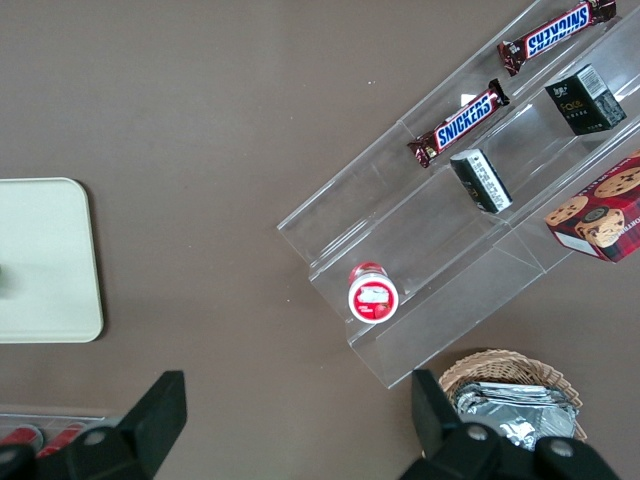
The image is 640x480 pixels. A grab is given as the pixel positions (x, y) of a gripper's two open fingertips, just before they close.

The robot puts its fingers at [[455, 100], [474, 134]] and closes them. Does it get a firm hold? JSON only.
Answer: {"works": true}

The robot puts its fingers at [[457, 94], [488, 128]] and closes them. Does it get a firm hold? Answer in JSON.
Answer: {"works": true}

